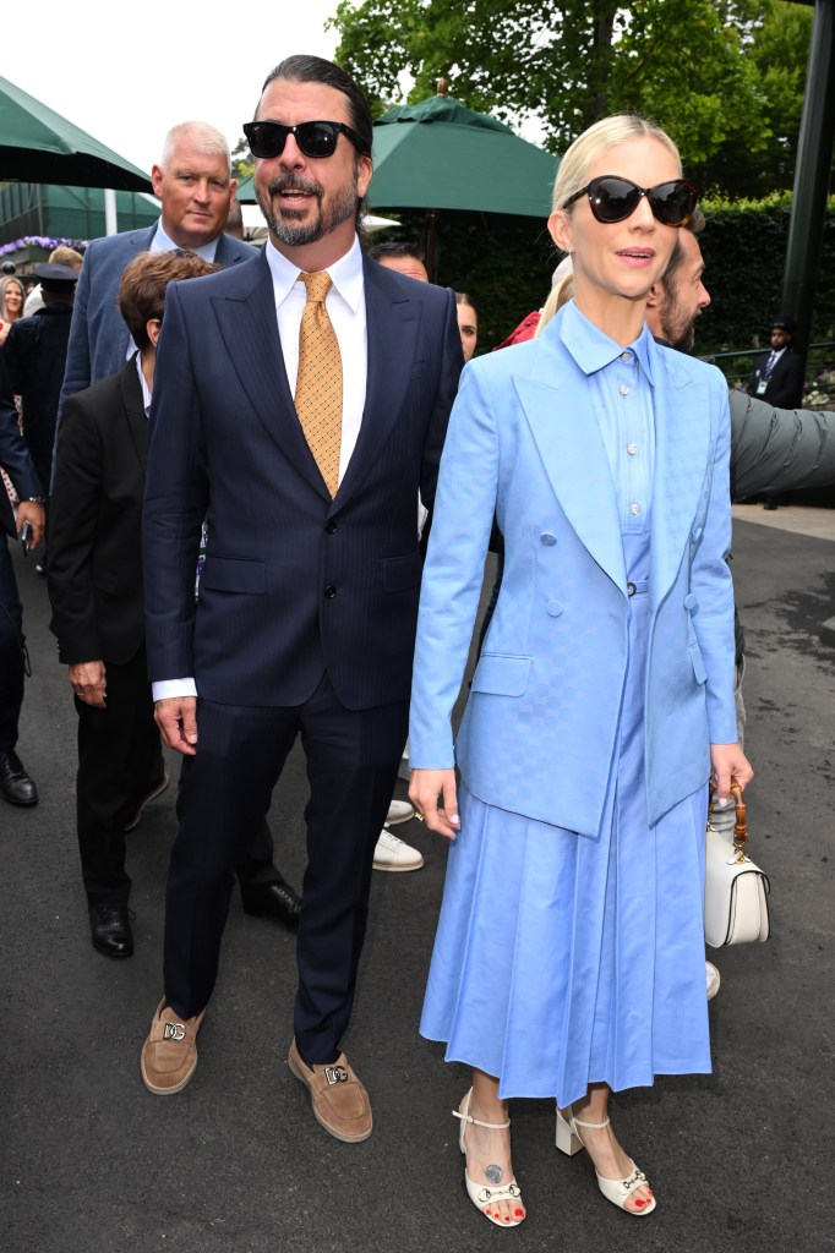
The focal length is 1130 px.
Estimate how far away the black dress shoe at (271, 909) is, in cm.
386.5
